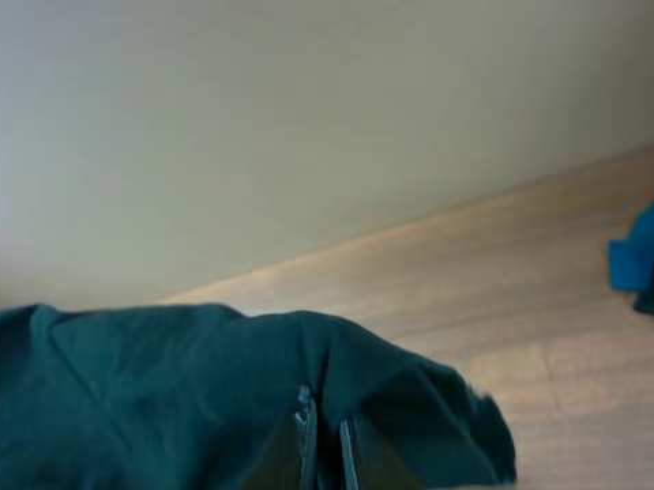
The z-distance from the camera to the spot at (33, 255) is 0.855 meters.
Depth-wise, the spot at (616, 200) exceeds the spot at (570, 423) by 0.145 meters.
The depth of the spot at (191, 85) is 0.580 meters.
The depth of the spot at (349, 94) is 0.601 meters.
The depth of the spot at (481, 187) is 0.761 meters.
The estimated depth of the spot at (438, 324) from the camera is 0.681 meters.
